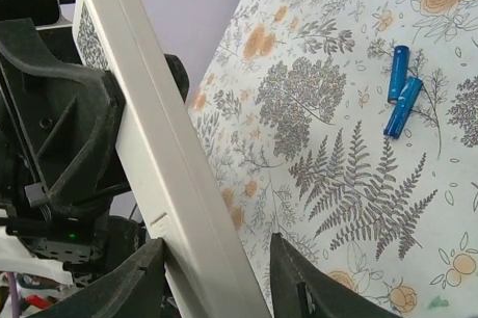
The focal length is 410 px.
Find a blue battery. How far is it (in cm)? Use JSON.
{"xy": [414, 84], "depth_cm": 28.1}
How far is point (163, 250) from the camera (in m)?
0.138
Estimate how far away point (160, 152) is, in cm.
13.4
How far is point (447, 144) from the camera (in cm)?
25.5
